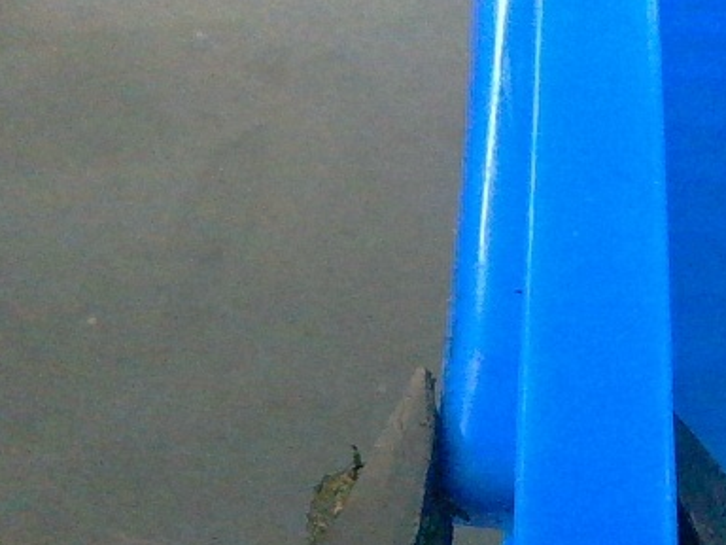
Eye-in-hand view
Prompt: is the camera less than 100 millimeters away from pixel (721, 447)
Answer yes or no.
Response: no

Prompt: is the camera less than 30 millimeters away from pixel (568, 487)
Answer yes or no.
Response: no

Prompt: is the camera less than 870 millimeters away from pixel (356, 286)
Answer yes or no.
Response: yes

